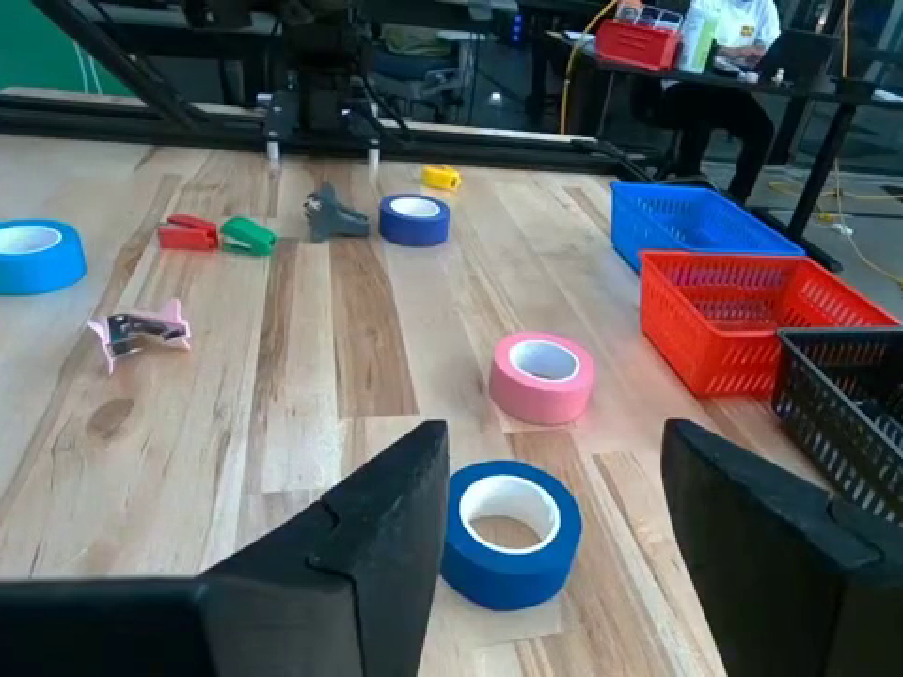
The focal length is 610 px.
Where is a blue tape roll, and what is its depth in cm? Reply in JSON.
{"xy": [508, 576], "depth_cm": 23.8}
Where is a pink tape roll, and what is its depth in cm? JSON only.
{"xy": [542, 367], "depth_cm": 36.9}
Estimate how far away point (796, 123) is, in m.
4.83
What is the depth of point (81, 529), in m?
0.25
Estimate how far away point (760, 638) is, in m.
0.07
